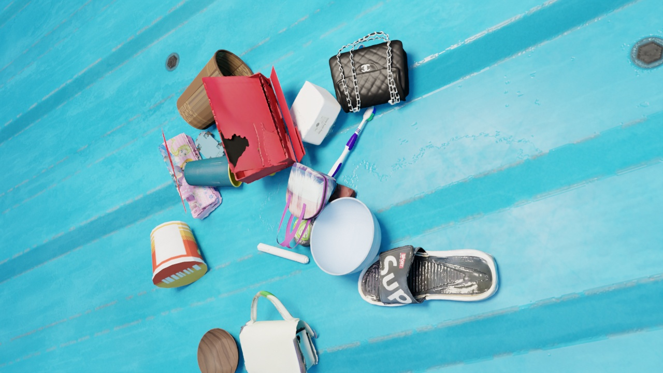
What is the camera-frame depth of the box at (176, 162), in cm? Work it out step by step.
Edge pixels: (164, 134), (206, 217)
True size across the line of sight: about 23.3 cm
Apparent size = sqrt((206 - 164)^2 + (217 - 134)^2) = 93 px
Focal length: about 480 px
Distance = focal length * true size / apparent size = 480 * 23.3 / 93 = 120.3 cm
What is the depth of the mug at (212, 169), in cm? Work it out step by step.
Edge pixels: (186, 181), (241, 182)
True size across the line of sight: about 13.0 cm
Apparent size = sqrt((241 - 186)^2 + (182 - 181)^2) = 55 px
Distance = focal length * true size / apparent size = 480 * 13.0 / 55 = 113.5 cm
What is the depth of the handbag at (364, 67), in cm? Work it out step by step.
Edge pixels: (331, 76), (407, 61)
True size across the line of sight: about 15.4 cm
Apparent size = sqrt((407 - 331)^2 + (76 - 61)^2) = 77 px
Distance = focal length * true size / apparent size = 480 * 15.4 / 77 = 96.0 cm
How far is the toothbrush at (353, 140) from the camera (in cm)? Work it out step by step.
Edge pixels: (374, 106), (330, 176)
True size across the line of sight: about 17.2 cm
Apparent size = sqrt((374 - 330)^2 + (176 - 106)^2) = 83 px
Distance = focal length * true size / apparent size = 480 * 17.2 / 83 = 99.5 cm
